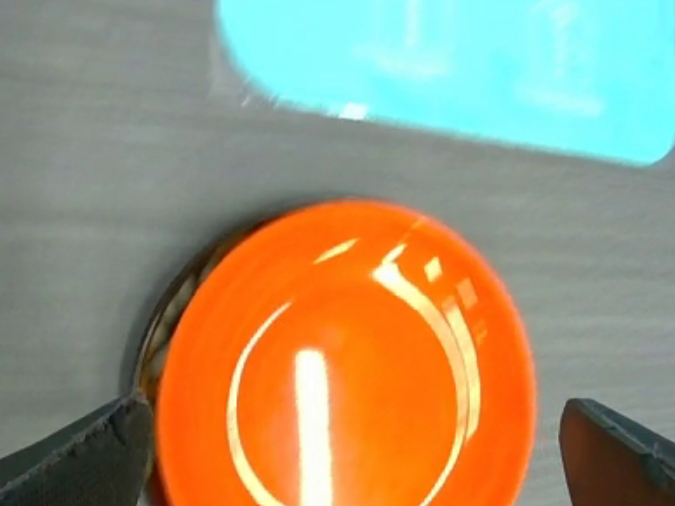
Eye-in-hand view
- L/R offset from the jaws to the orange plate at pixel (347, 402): left: 0.8 centimeters
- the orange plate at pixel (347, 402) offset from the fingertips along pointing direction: 6.5 centimeters
